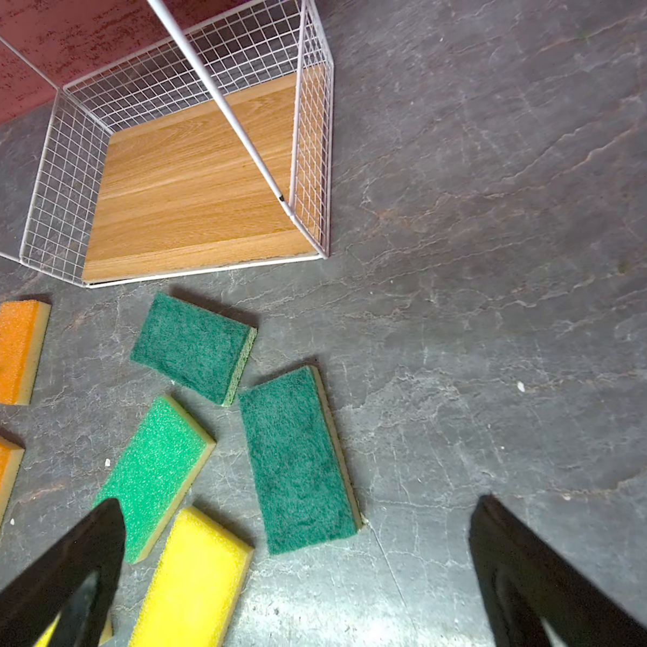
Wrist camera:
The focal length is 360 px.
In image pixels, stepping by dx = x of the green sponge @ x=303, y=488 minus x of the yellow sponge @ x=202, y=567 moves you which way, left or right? Right.
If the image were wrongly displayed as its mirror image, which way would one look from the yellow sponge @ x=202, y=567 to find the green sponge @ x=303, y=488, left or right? Left.
